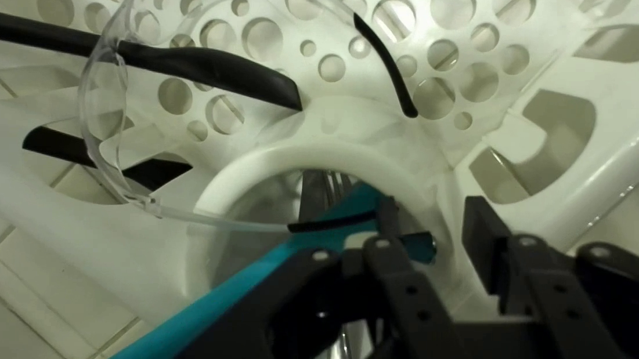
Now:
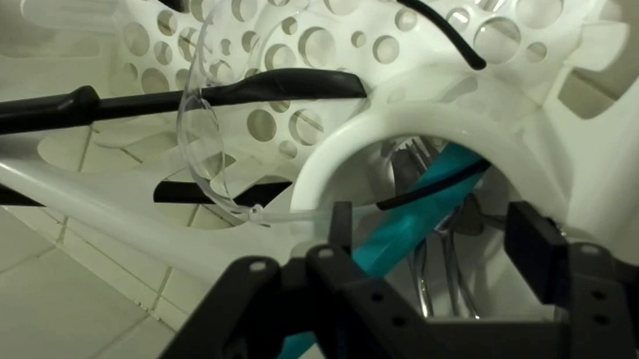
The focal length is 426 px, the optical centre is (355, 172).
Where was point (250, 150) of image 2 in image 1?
[153, 117]
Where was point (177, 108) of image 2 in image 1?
[88, 55]
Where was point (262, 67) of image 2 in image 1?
[195, 36]
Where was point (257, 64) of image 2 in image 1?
[190, 30]
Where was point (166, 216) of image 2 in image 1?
[29, 170]
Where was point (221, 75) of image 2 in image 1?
[145, 28]
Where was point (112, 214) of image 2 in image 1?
out of view
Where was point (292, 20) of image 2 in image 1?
[244, 0]
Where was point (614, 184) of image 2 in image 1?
hidden
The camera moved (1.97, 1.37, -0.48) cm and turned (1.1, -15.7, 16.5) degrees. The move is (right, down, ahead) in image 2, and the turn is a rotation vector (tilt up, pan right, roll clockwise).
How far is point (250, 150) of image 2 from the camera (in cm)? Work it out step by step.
In image 1: (153, 117)
Lens distortion: small
Corrected for the turn = (153, 117) rotated by (-1.1, 15.7, -16.5) degrees = (276, 168)
Shift in x = 276 - 250 = 26 px
Pixels from centre = 276 - 355 = -79 px
Depth = (focal length * move right - pixels from centre * move ahead) / shift = (426 * 1.97 - (-79) * (-0.48)) / 26 = (839.22 - 37.92) / 26 = 801.3 / 26 = 30.8 cm
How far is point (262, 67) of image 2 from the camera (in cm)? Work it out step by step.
In image 1: (195, 36)
Lens distortion: small
Corrected for the turn = (195, 36) rotated by (-1.1, 15.7, -16.5) degrees = (290, 85)
Shift in x = 290 - 262 = 28 px
Pixels from centre = 290 - 355 = -65 px
Depth = (focal length * move right - pixels from centre * move ahead) / shift = (426 * 1.97 - (-65) * (-0.48)) / 28 = (839.22 - 31.2) / 28 = 808.02 / 28 = 28.9 cm
